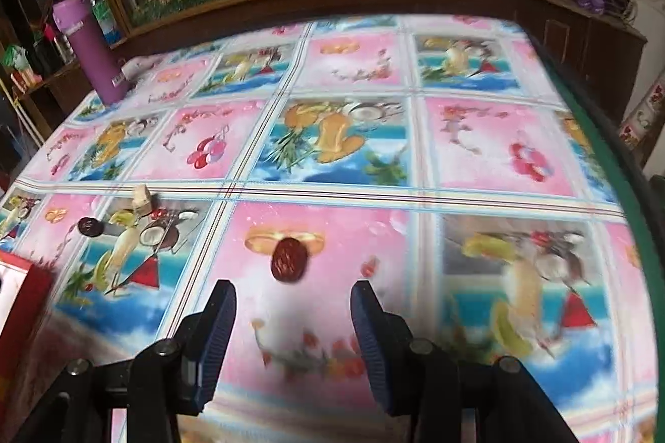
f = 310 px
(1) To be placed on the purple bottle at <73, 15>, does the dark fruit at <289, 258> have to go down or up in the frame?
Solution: Up
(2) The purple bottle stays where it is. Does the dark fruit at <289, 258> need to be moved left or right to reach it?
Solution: Left
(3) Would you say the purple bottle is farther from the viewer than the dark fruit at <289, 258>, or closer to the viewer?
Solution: Farther
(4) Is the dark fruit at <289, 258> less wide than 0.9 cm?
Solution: No
